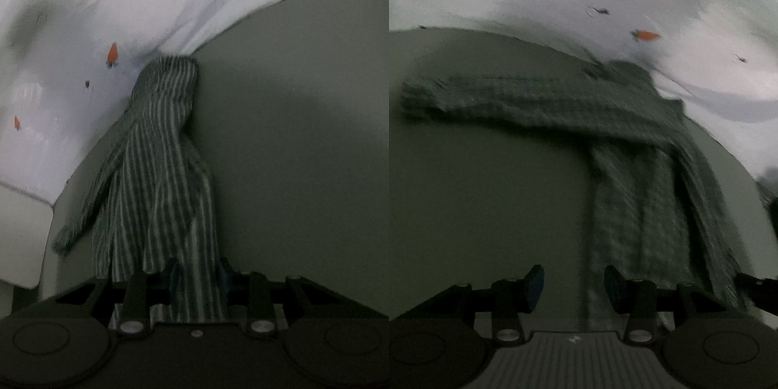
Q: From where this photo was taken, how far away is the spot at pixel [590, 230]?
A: 8.7 in
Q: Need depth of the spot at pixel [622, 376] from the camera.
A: 1.6 in
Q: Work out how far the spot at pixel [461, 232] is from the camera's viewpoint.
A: 6.3 in
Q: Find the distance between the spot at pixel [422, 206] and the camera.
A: 6.1 in
